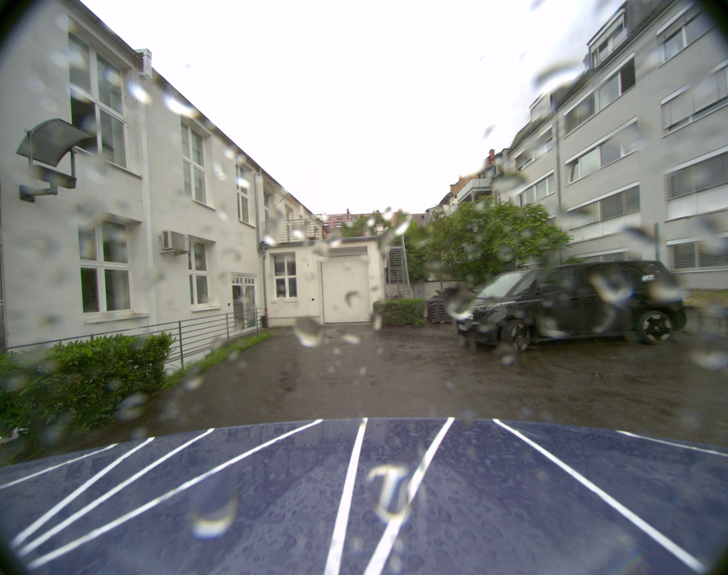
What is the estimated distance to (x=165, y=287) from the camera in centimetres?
724

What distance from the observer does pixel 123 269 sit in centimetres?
650

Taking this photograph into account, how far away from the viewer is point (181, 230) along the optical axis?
787cm

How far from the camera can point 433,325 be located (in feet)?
32.8

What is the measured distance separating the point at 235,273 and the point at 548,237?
1679 centimetres

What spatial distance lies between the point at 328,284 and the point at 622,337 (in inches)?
414

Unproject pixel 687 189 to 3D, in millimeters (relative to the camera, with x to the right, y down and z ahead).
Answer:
(13179, -4095, 10444)

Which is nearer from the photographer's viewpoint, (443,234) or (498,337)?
(498,337)

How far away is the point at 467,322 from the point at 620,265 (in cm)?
1434

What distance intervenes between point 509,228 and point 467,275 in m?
4.63

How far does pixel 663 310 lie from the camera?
5.40m

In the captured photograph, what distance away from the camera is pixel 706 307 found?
6.66m

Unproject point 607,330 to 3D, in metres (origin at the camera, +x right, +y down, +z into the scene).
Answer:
(5.09, 0.84, 5.38)

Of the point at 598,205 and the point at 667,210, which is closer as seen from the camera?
the point at 667,210

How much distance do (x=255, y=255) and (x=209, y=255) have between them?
9.01 ft

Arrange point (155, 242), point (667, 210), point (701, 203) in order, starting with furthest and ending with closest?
point (667, 210) → point (701, 203) → point (155, 242)

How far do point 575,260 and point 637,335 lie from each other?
10.7 m

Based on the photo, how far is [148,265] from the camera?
6620 millimetres

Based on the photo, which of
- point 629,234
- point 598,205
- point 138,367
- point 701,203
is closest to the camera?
point 138,367

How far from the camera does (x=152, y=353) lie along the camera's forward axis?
148 inches

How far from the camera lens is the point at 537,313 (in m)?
5.36

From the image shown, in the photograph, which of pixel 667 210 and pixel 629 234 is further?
pixel 629 234

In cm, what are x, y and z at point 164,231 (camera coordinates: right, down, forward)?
(-570, -167, 724)
